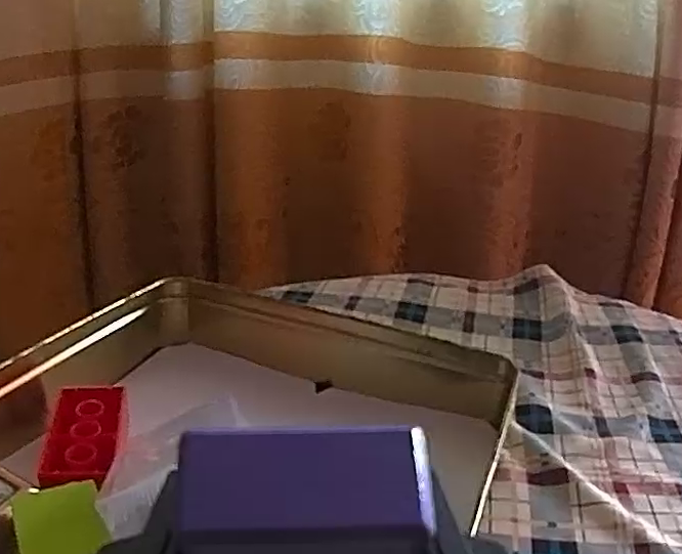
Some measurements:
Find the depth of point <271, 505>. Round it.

0.08 metres

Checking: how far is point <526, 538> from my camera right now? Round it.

0.24 metres

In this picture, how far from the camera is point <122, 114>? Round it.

0.71 metres

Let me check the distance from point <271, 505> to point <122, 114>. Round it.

0.71 metres

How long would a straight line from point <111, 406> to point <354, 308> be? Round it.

0.20 metres

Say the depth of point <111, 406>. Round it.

0.26 metres

